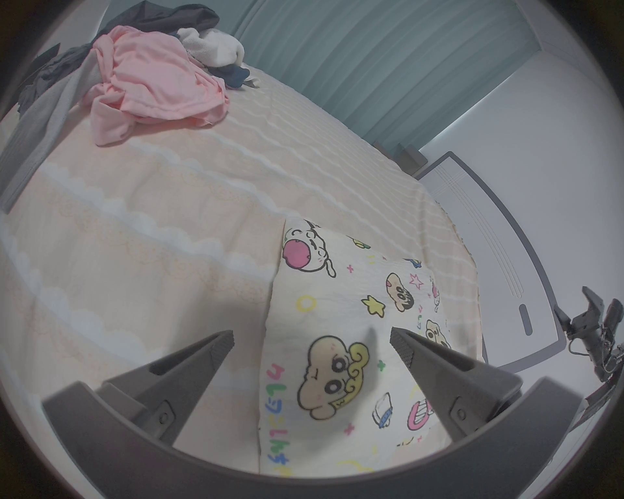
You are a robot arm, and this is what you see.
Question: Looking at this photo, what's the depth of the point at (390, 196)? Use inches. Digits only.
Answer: 20.9

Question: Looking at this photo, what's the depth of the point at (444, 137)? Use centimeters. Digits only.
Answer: 106.2

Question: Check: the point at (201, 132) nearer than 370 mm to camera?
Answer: Yes.

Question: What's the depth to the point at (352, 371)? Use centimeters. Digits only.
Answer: 8.2

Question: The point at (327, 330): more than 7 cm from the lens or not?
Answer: Yes.

